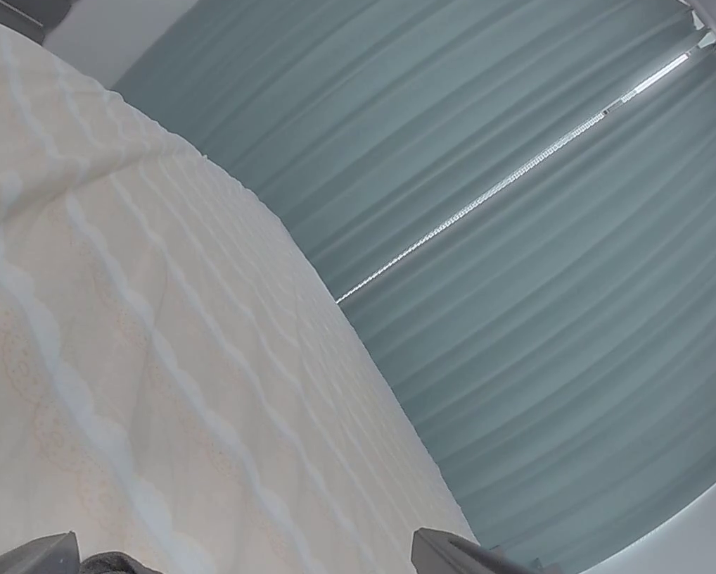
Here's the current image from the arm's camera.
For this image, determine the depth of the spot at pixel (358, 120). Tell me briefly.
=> Relative to the camera, the spot at pixel (358, 120) sits at a depth of 1.488 m.
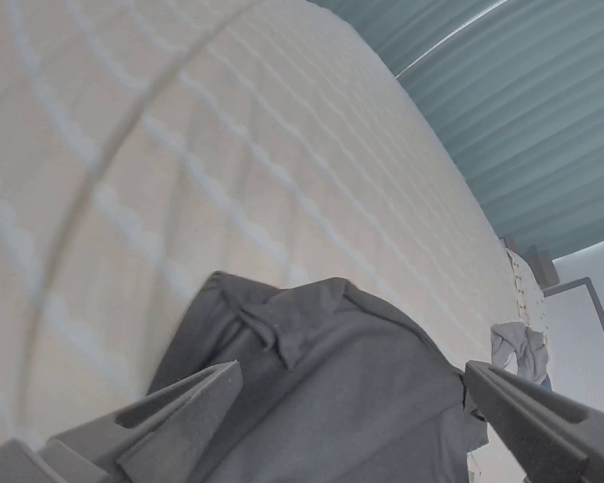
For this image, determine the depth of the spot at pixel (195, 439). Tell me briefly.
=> Relative to the camera, the spot at pixel (195, 439) sits at a depth of 0.064 m.
